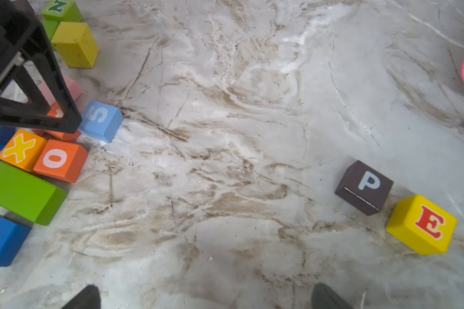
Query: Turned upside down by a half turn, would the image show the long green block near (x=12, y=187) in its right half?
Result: yes
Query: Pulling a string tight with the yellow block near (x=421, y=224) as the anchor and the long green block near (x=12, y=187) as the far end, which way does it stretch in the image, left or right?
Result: left
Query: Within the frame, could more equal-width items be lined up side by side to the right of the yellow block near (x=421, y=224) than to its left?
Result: no
